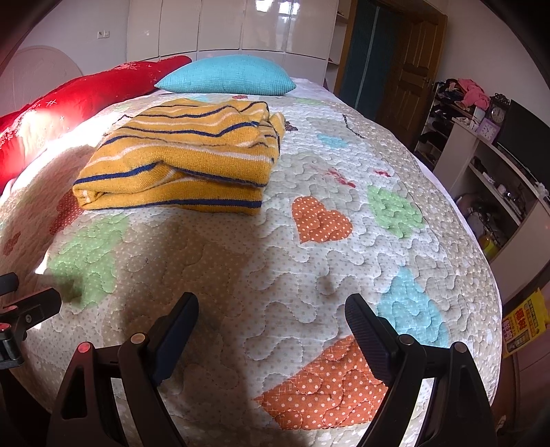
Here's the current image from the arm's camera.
Between point column 372, row 103 and point column 182, row 222, the one that lies farther from the camera is point column 372, row 103.
Measured in 3D, the distance from point column 193, row 317 to point column 177, row 331 is 0.020 meters.
In camera coordinates, point column 302, row 66 has a depth of 1.562 meters.
The distance between the lens and point column 177, row 331 is 0.080 meters.
Between point column 193, row 317 and point column 445, row 221, the one more in the foreground is point column 193, row 317.
Going straight from point column 445, row 221 to point column 302, row 66 covers 2.119 meters.
The distance from the camera to point column 123, row 334 is 0.099 meters.
